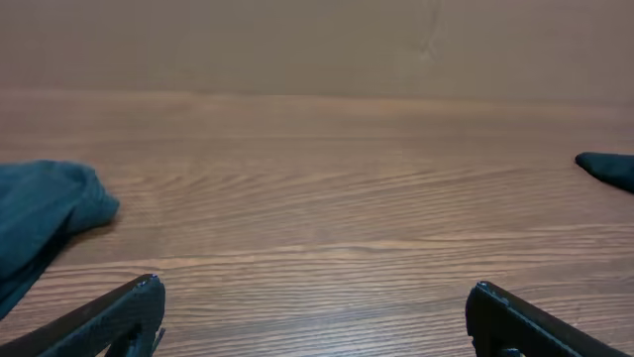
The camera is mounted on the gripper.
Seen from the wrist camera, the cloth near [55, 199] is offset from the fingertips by 229 millimetres to the left.
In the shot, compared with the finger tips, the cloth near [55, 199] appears higher.
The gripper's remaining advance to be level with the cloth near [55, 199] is 170 millimetres.
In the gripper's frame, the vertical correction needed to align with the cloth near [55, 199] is 66 millimetres down.
